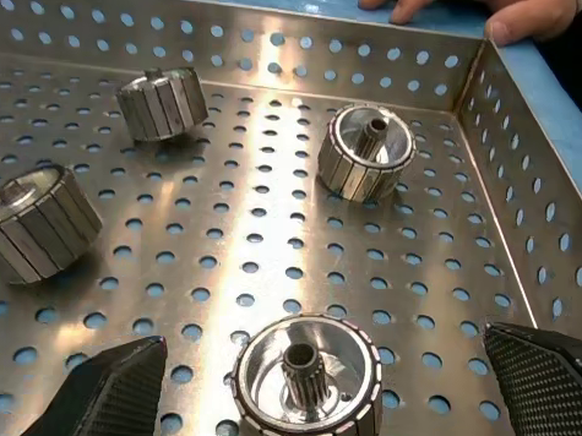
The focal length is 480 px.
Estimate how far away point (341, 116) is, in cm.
19.4
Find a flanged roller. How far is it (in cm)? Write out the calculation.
Pixel: (31, 227)
Edges: (6, 184), (60, 268)
Size in the image = sqrt((60 - 6)^2 + (268 - 184)^2) = 100 px
Physical size ≈ 2.9 cm
Distance = focal length * physical size / size in the image = 480 * 2.9 / 100 = 13.9 cm
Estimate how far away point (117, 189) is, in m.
0.185
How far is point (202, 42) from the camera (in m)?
0.236
